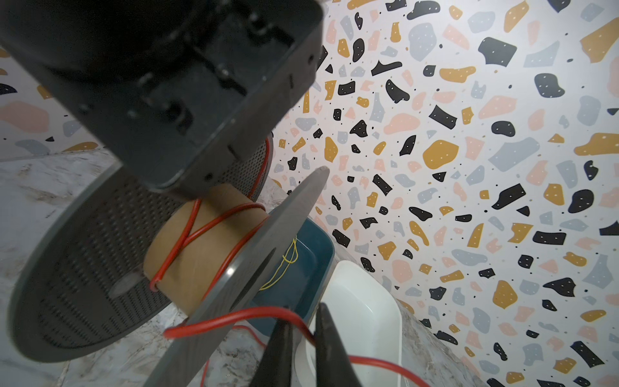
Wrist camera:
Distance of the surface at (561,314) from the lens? 17.3 in
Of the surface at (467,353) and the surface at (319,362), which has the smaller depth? the surface at (319,362)
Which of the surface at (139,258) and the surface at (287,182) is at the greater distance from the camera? the surface at (287,182)
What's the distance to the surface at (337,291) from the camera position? 19.2 in
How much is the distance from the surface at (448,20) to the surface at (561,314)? 23.2 in
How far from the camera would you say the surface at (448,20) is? 16.2 in
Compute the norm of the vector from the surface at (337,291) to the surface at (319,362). 17.9 in
